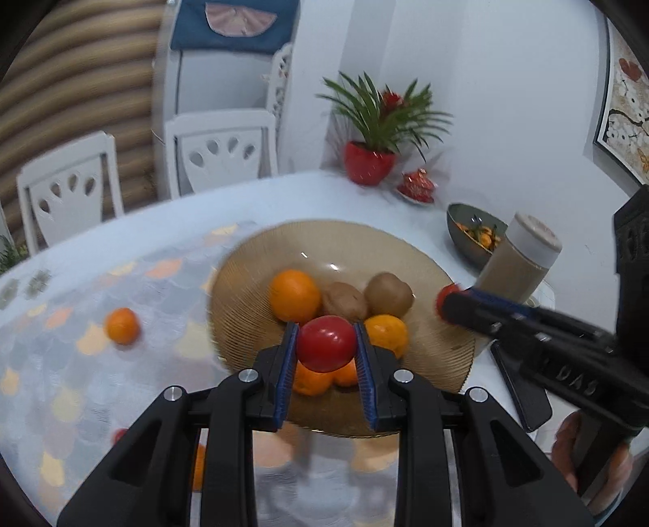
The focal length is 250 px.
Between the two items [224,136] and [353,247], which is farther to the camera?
[224,136]

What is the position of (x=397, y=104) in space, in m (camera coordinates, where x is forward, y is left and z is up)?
(0.555, -0.198, 0.441)

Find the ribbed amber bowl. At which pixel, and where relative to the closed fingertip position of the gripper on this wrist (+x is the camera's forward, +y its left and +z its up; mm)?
[252, 259], offset (146, 82, 44)

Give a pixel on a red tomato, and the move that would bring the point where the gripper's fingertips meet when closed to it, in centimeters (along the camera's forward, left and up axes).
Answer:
[326, 344], offset (-2.9, -0.1, 0.3)

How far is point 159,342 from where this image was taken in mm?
225

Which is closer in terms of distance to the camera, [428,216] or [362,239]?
[362,239]

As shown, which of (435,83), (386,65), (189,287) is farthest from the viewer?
(386,65)

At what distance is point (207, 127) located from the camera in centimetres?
59.8

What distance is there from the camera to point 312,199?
57.3 centimetres

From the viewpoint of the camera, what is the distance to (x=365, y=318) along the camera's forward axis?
0.892ft

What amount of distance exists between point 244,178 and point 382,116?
1.528ft

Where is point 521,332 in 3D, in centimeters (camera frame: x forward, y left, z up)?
(8.2, -8.6, -2.8)

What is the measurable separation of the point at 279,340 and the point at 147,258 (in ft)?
0.842

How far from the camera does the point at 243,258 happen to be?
26.7 centimetres

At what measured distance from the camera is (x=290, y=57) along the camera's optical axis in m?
0.637

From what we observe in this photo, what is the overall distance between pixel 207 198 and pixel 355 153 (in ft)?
1.340

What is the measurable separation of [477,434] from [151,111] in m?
1.688

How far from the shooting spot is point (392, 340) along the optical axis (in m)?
0.233

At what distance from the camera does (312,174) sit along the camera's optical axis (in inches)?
28.06

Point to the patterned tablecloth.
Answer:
(61,365)
